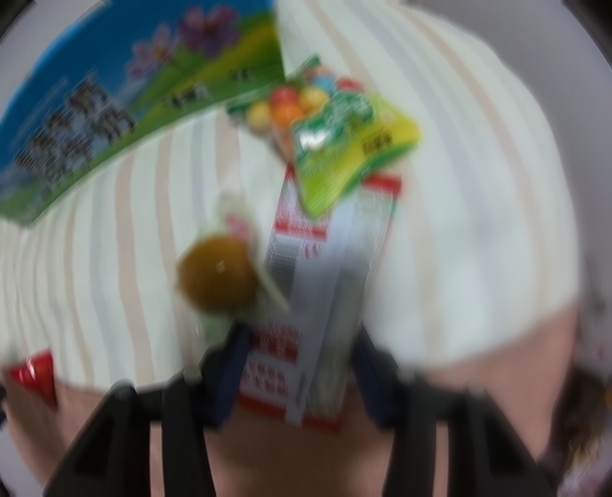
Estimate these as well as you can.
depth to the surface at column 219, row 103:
0.147 meters
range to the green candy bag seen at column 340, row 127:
0.119 meters
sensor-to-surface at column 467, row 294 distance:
0.107 meters
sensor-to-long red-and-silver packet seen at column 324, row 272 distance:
0.109 meters
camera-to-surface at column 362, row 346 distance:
0.093 meters
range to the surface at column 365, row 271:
0.105 meters
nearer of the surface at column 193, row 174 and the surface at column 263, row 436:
the surface at column 263, row 436
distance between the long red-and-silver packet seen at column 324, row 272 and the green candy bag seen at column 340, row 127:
0.076 meters
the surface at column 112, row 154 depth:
0.145 meters
